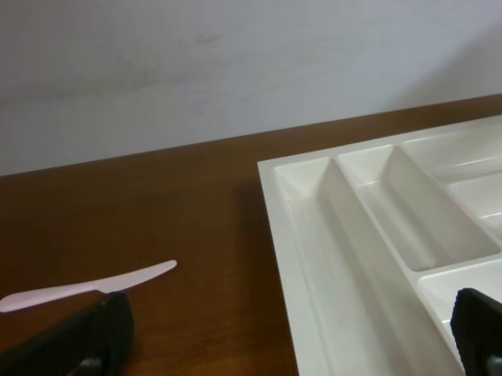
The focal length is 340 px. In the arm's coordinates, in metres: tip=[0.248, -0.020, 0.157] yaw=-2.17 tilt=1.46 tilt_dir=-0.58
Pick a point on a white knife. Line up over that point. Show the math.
White knife: pixel (18, 301)
Going straight down, the gripper lands: below the image
Offset right in the image ≈ -0.300 m
Offset up in the image ≈ 0.159 m
Image right, in the arm's axes = (cos(yaw), sin(yaw)) = (cos(-2.17), sin(-2.17)) = (-0.564, -0.826)
Image up, in the arm's axes = (-sin(yaw), cos(yaw)) = (0.826, -0.564)
Move = offset right · image right + offset up · image up = -0.300 · (-0.564, -0.826) + 0.159 · (0.826, -0.564) = (0.301, 0.158) m
Goal = tip + move = (0.248, -0.020) + (0.301, 0.158) = (0.549, 0.138) m
Distance to move = √(0.301² + 0.158²) = 0.340 m
Lined up before moving (within 0.02 m)? 0.340 ≥ 0.02, so no
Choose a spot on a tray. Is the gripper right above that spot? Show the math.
Tray: pixel (358, 202)
Going straight down, the gripper lands: below the image
Offset right in the image ≈ 0.048 m
Offset up in the image ≈ 0.213 m
Image right, in the arm's axes = (cos(yaw), sin(yaw)) = (cos(-2.17), sin(-2.17)) = (-0.564, -0.826)
Image up, in the arm's axes = (-sin(yaw), cos(yaw)) = (0.826, -0.564)
Move = offset right · image right + offset up · image up = 0.048 · (-0.564, -0.826) + 0.213 · (0.826, -0.564) = (0.149, -0.160) m
Goal = tip + move = (0.248, -0.020) + (0.149, -0.160) = (0.397, -0.180) m
Distance to move = √(0.149² + (-0.160)²) = 0.219 m
Lined up (within 0.02 m)? 0.219 ≥ 0.02, so no
